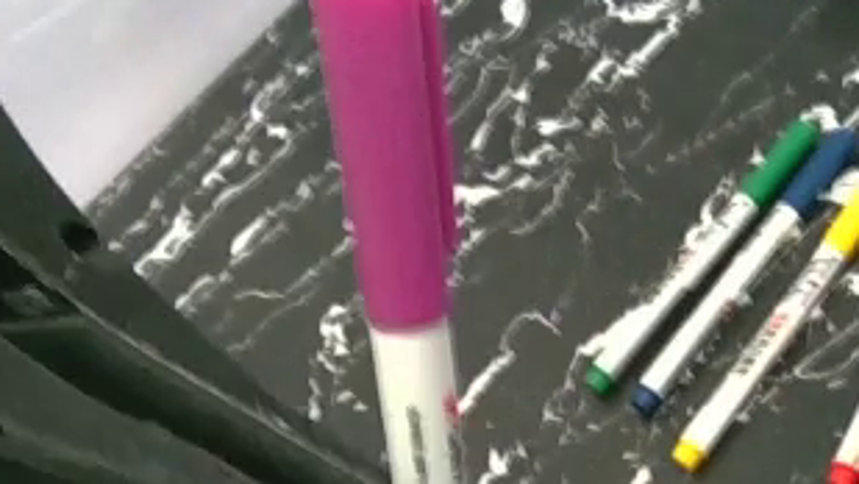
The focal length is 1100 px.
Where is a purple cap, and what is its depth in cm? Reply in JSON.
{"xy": [379, 29], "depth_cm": 11.4}
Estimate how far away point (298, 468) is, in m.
0.161
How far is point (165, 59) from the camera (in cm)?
69.1
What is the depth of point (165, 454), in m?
0.148
